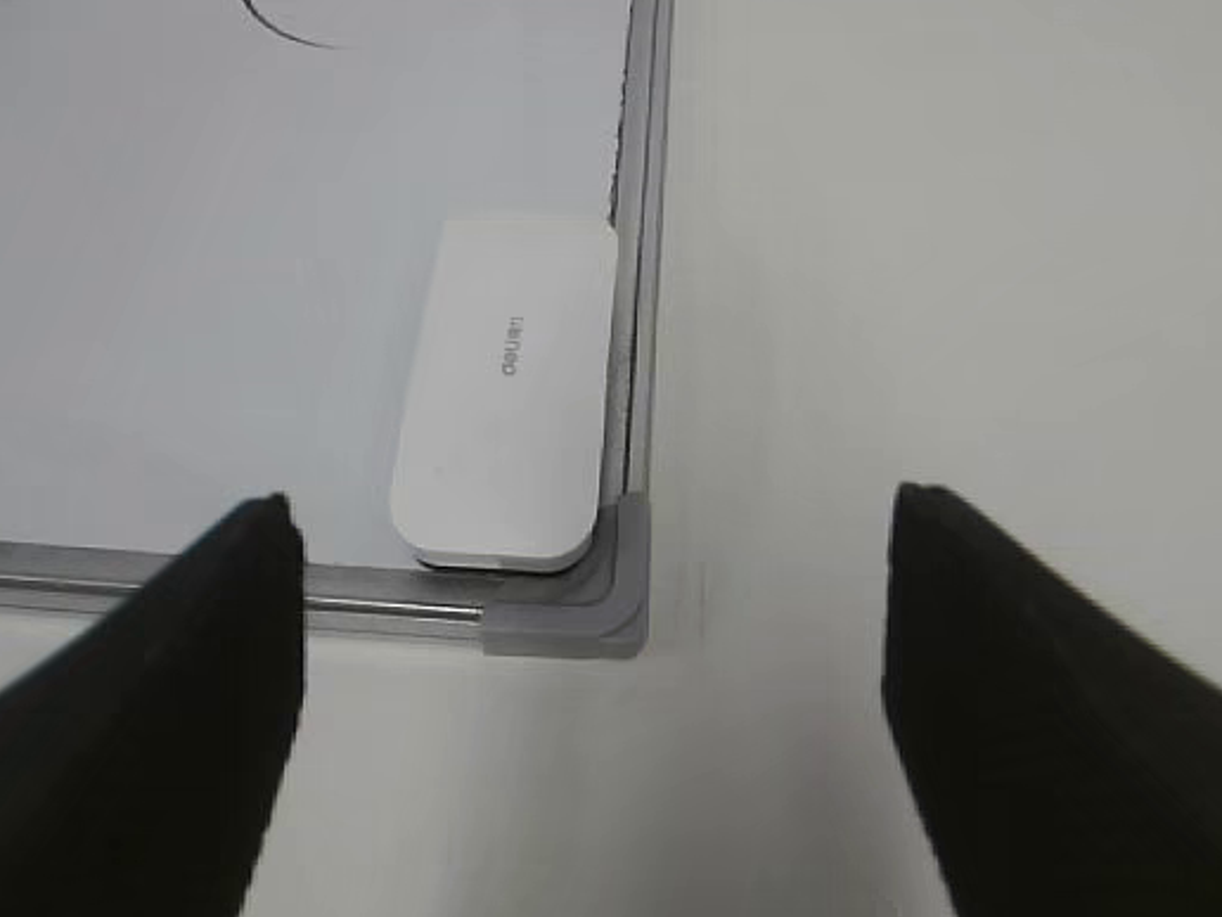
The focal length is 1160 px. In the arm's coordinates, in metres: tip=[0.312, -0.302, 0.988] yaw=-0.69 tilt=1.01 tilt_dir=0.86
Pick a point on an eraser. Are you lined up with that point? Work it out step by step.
Eraser: pixel (507, 389)
Where the gripper would land if lowered vertically: (555, 895)
Offset right in the image ≈ -0.016 m
Offset up in the image ≈ 0.148 m
Image right, in the arm's axes = (cos(yaw), sin(yaw)) = (cos(-0.69), sin(-0.69)) = (0.771, -0.637)
Image up, in the arm's axes = (-sin(yaw), cos(yaw)) = (0.637, 0.771)
Move = offset right × image right + offset up × image up = -0.016 × (0.771, -0.637) + 0.148 × (0.637, 0.771) = (0.082, 0.124) m
Goal = tip + move = (0.312, -0.302) + (0.082, 0.124) = (0.394, -0.178) m
Distance to move = √(0.082² + 0.124²) = 0.149 m
Lined up (within 0.02 m)? 0.149 ≥ 0.02, so no
